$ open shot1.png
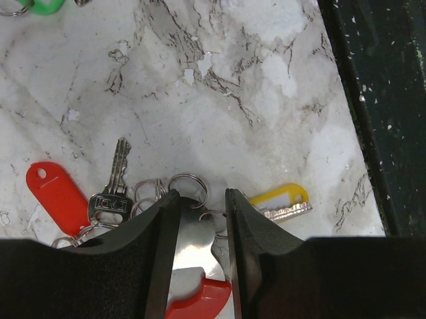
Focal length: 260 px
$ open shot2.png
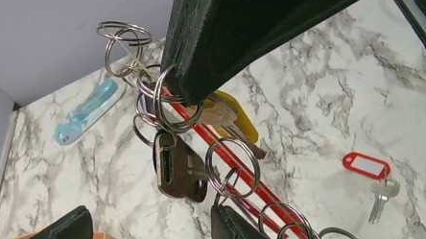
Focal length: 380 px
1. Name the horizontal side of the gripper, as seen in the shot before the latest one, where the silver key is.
left
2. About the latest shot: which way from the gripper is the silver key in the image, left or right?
right
